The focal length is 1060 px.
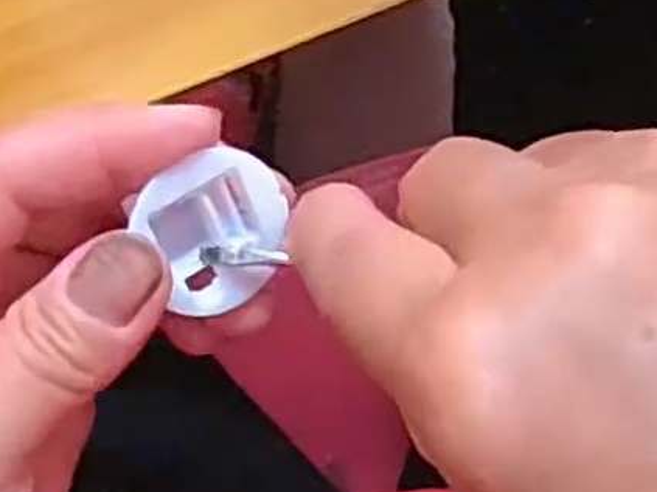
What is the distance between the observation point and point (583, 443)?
0.139m

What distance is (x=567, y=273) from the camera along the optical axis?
143 mm

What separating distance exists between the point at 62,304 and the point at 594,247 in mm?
95

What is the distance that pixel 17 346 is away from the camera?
0.184 metres

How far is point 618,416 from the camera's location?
139mm

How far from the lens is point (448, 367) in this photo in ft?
0.471

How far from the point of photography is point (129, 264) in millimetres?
186

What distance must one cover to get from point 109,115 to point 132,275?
0.030 meters

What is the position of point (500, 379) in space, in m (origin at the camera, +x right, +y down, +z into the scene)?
(0.022, 0.017, 0.140)

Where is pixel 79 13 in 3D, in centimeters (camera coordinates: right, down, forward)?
(-5.8, -5.5, 24.5)

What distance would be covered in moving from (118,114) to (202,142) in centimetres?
1.6

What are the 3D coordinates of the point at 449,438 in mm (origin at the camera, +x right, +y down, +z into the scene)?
(16, 26, 144)

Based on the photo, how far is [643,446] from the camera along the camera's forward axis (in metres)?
0.138

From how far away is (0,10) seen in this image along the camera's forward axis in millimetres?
245

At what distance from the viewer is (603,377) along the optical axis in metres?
0.139
